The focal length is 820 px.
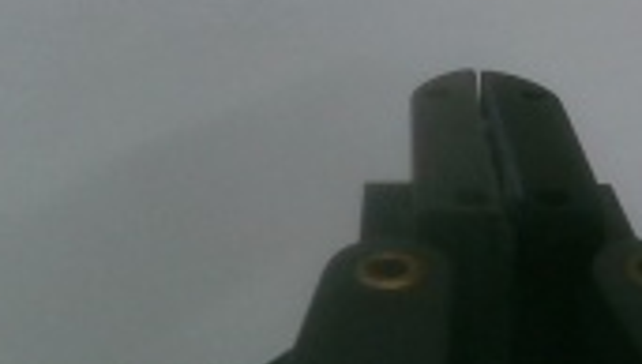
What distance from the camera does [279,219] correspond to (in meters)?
0.16

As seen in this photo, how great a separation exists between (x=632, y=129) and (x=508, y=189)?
0.10m

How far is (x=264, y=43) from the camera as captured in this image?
0.581ft

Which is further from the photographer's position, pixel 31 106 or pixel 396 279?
pixel 31 106

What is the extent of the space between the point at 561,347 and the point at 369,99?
98 millimetres

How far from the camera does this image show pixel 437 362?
62 millimetres

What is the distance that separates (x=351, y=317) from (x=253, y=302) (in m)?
0.09

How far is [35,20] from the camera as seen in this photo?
0.586 feet

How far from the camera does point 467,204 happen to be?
0.08m

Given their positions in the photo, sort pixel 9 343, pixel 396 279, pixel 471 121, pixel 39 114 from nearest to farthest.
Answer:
pixel 396 279 → pixel 471 121 → pixel 9 343 → pixel 39 114

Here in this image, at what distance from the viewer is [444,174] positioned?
83mm

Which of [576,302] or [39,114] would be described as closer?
[576,302]

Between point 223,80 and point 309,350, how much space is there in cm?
11.6

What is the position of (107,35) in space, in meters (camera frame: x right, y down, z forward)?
(-0.045, -0.032, 0.177)

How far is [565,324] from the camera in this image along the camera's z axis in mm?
79

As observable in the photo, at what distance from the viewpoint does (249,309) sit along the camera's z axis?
150mm

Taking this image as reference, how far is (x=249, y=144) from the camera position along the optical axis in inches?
6.52

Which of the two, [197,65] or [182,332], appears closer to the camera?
[182,332]

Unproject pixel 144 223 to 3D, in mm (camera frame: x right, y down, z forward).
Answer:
(-32, 7, 158)

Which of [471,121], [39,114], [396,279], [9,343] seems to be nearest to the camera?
[396,279]

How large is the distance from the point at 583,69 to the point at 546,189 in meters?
0.11

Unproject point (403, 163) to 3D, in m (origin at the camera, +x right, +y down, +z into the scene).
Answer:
(0.017, -0.004, 0.164)

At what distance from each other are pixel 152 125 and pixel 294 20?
3.9 cm
